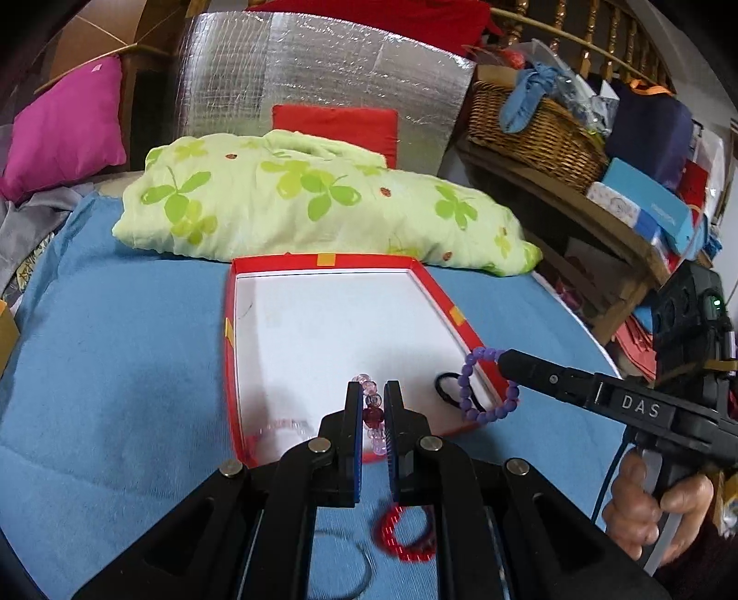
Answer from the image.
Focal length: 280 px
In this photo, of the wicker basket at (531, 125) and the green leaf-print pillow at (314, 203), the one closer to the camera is the green leaf-print pillow.
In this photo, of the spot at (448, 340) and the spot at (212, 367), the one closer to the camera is the spot at (212, 367).
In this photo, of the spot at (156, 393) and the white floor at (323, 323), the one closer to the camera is the spot at (156, 393).
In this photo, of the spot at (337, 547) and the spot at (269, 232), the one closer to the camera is the spot at (337, 547).
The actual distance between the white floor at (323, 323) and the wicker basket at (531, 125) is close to 738 mm.
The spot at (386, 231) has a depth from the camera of 404 mm.
